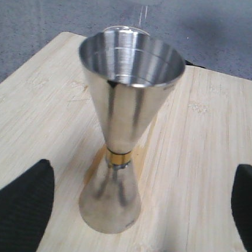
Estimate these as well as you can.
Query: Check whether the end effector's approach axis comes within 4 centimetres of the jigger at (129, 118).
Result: yes
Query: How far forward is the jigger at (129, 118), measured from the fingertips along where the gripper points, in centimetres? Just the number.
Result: 1.9
